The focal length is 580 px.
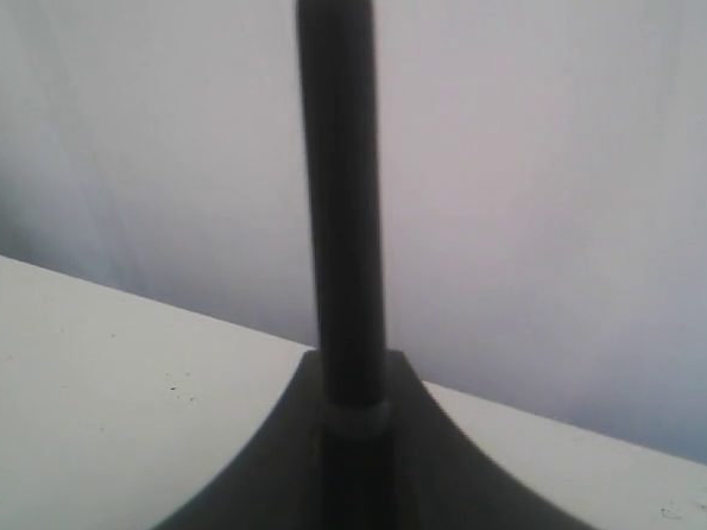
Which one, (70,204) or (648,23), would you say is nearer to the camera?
(648,23)

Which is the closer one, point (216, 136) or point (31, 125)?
point (216, 136)

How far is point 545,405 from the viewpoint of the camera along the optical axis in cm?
48.4

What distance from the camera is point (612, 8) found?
1.005 ft

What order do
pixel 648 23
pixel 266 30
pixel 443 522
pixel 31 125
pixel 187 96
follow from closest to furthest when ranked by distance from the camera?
1. pixel 443 522
2. pixel 648 23
3. pixel 266 30
4. pixel 187 96
5. pixel 31 125

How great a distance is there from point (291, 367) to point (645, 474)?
0.24m

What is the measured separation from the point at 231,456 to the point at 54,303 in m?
0.26

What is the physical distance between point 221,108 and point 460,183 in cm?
21.2

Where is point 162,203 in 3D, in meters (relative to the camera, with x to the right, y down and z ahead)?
(-0.196, -0.063, 0.597)

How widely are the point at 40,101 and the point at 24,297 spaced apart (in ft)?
0.70

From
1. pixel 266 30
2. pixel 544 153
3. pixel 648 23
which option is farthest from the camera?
pixel 266 30

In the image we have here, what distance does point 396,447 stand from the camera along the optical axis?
3.22 inches

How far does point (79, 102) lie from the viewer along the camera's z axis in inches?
22.63

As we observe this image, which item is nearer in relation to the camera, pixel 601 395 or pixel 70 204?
pixel 601 395

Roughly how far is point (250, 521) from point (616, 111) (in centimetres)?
33.4

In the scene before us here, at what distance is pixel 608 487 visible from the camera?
34.1cm

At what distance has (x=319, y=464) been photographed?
0.08 meters

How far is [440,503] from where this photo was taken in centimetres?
6.8

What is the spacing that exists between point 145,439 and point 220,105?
265 millimetres

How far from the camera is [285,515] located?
66mm

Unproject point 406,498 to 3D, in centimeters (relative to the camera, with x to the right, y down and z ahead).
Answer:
(0.6, 2.7, 6.9)

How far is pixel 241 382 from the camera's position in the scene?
0.43 meters

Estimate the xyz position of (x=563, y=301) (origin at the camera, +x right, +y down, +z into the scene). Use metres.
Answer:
(0.149, 0.025, 0.422)
